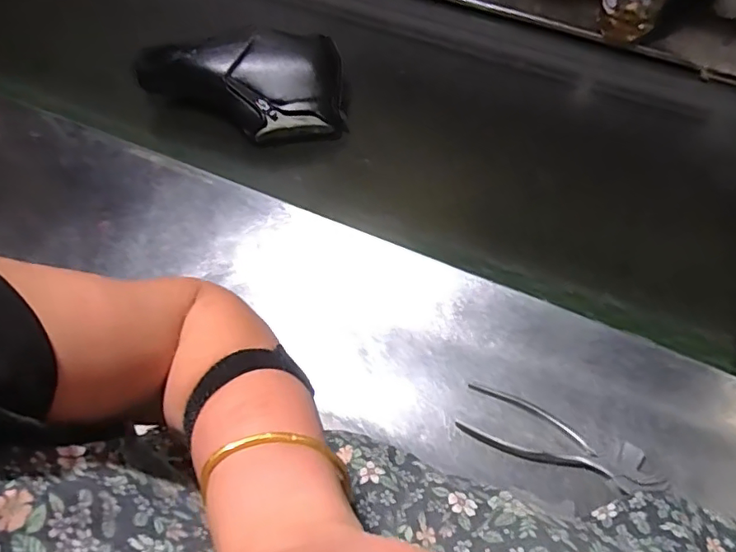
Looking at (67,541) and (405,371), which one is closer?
(67,541)

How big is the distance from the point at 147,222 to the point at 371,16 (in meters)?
0.513

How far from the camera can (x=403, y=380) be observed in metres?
0.569

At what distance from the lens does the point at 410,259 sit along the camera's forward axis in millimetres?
612

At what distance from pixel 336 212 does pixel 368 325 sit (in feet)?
0.549

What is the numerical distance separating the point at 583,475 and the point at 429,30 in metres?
0.692

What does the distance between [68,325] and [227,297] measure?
0.362ft

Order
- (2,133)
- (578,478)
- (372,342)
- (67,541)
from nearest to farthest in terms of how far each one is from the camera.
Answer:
(67,541), (578,478), (372,342), (2,133)

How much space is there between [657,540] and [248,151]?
0.646m

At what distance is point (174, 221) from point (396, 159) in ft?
1.000

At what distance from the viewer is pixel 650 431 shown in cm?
53.6

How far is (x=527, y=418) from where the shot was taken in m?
0.544

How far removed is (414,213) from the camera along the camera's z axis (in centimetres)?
70.6

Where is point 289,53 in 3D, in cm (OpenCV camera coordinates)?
(-10.7, -30.3, 73.5)

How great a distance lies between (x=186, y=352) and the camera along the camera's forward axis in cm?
32.3

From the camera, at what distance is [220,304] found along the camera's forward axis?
35.0 cm

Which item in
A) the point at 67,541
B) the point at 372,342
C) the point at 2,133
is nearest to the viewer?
the point at 67,541

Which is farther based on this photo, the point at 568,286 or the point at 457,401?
the point at 568,286

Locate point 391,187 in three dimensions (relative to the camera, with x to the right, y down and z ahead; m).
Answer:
(0.030, -0.118, 0.720)

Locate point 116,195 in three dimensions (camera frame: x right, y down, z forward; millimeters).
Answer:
(-306, -98, 658)

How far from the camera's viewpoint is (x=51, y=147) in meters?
0.697

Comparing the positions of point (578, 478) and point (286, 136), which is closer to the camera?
point (578, 478)

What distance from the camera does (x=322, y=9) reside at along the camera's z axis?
2.943 feet
